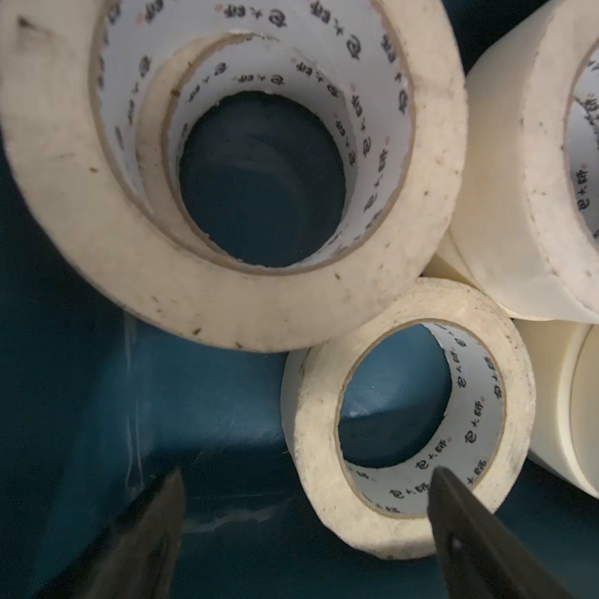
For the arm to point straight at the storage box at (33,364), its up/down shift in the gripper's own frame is 3 centimetres up.
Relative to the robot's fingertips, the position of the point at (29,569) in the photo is lower.
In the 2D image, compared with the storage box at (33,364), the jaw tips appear lower.
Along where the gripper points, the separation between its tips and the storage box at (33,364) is 1 centimetre.
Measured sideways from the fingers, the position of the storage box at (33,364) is 7 centimetres to the left.
